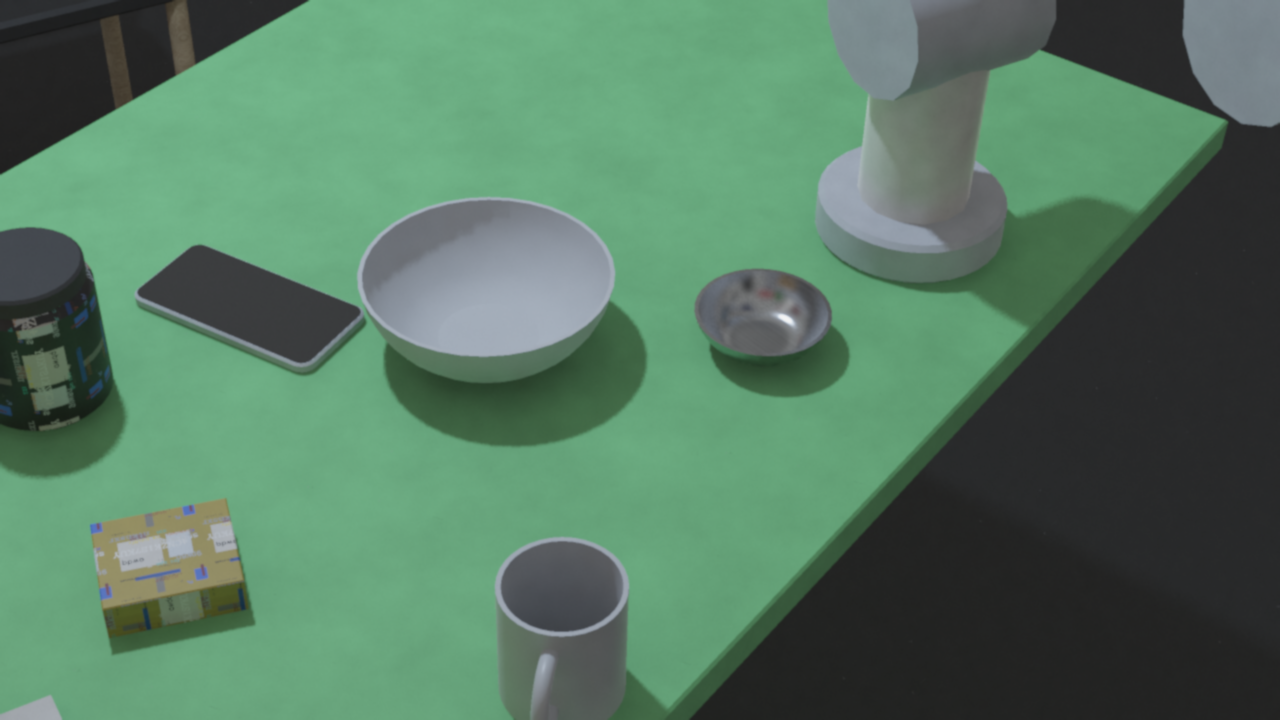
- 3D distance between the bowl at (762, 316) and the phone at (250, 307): 1.2 feet
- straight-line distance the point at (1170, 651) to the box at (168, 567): 4.9 feet
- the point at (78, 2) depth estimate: 8.2 feet
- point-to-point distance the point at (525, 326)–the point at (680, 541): 0.8 feet
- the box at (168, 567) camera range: 3.8 feet
